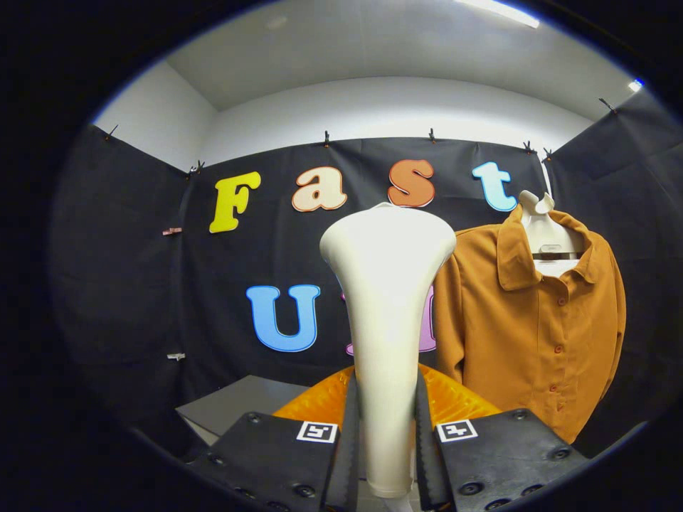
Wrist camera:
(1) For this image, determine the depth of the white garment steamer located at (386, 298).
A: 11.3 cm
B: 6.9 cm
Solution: A: 11.3 cm
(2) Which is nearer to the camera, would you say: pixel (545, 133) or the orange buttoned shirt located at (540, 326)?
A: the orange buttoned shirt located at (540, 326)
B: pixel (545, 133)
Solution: A: the orange buttoned shirt located at (540, 326)
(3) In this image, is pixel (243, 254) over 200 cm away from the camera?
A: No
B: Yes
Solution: A: No
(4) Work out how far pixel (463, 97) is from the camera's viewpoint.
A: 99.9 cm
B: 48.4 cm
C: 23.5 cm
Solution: A: 99.9 cm
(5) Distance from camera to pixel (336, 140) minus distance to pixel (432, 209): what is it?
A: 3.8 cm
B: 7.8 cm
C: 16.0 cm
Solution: C: 16.0 cm
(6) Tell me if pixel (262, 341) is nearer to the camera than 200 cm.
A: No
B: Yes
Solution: B: Yes
